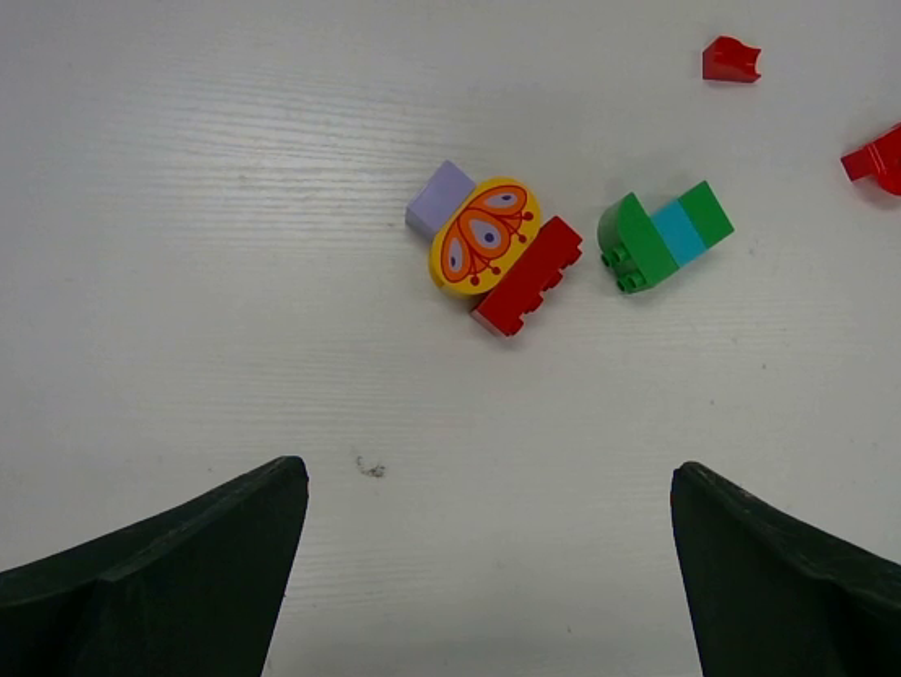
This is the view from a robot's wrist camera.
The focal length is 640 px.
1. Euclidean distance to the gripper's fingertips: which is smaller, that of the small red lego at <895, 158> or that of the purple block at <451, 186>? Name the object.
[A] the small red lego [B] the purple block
B
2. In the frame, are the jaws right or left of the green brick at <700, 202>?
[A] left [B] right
A
